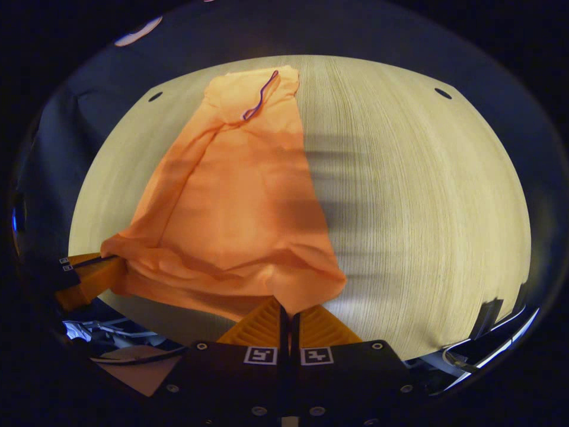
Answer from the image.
The distance from the camera to the surface at (437, 296) is 14.9 cm.
The surface at (396, 127) has a depth from the camera of 23.5 cm.
The photo places the surface at (163, 193) at a depth of 20.4 cm.
